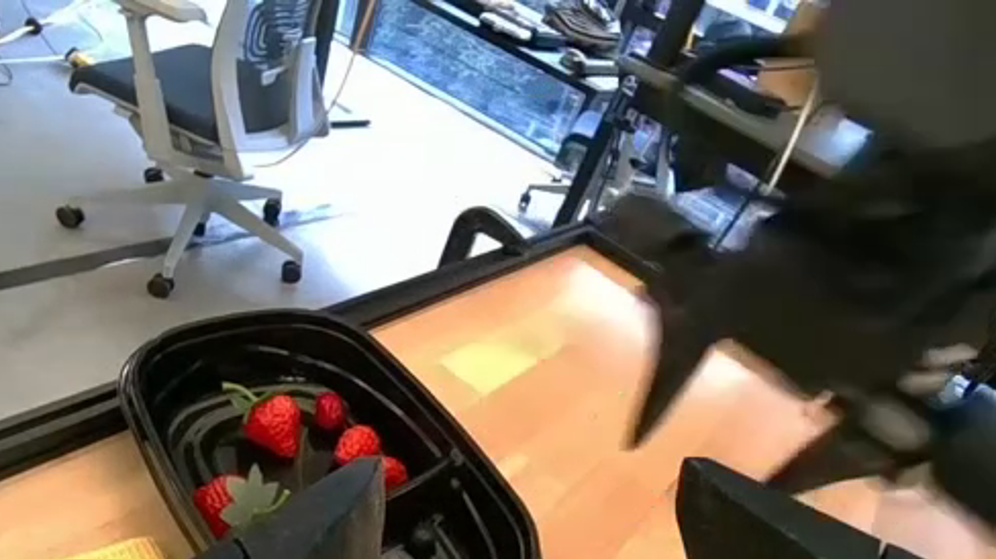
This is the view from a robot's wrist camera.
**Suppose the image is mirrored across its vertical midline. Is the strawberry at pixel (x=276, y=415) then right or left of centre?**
right

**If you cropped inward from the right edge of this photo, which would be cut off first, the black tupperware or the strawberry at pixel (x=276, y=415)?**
the black tupperware

